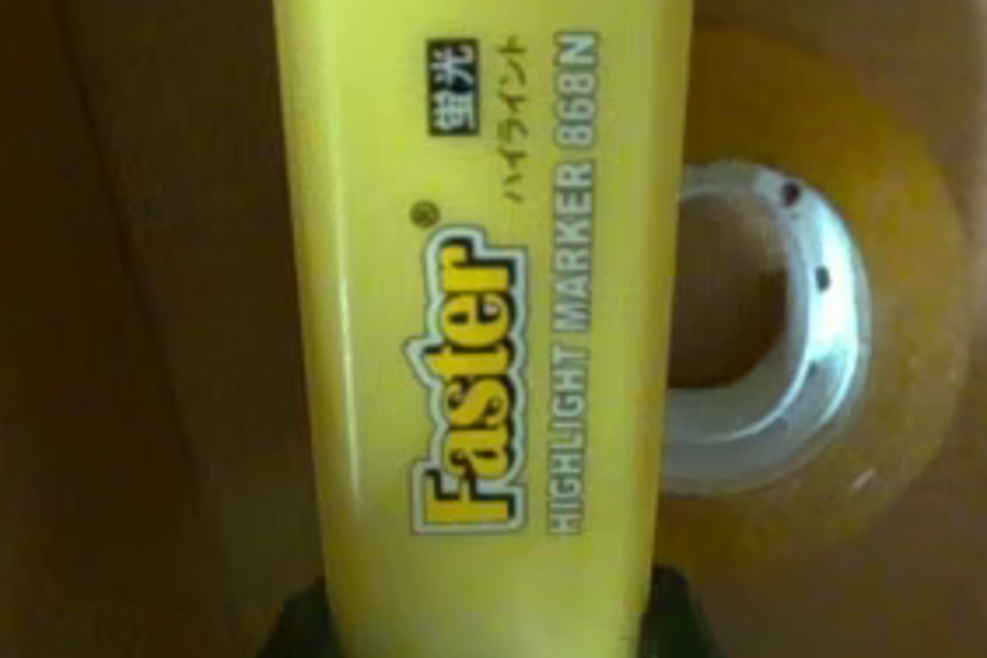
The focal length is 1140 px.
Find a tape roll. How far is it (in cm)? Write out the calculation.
Location: (799, 442)
Endpoints: (805, 551), (838, 73)
Apparent size = sqrt((838 - 805)^2 + (551 - 73)^2) = 479 px
Actual size: about 5.4 cm
Depth = focal length * actual size / apparent size = 1140 * 5.4 / 479 = 12.9 cm
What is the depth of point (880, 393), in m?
0.12
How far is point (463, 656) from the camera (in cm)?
8.1
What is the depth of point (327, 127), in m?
0.07
